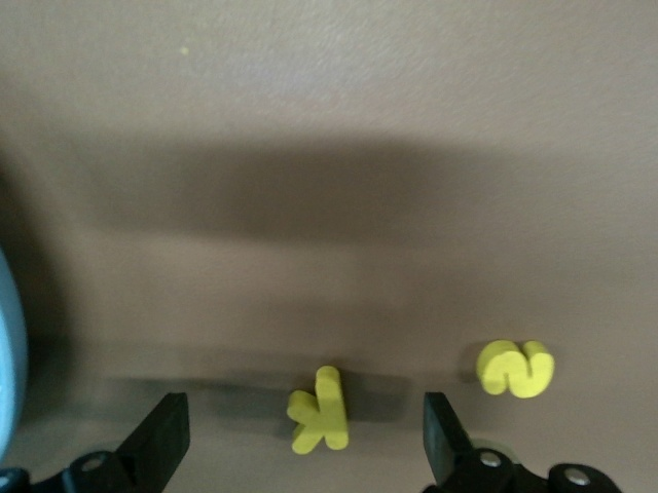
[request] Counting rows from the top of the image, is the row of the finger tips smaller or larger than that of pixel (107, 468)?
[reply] Smaller.
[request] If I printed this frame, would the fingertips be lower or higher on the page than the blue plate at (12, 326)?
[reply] Lower.
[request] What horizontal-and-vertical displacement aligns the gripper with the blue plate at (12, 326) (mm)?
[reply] Left 79 mm, up 46 mm.
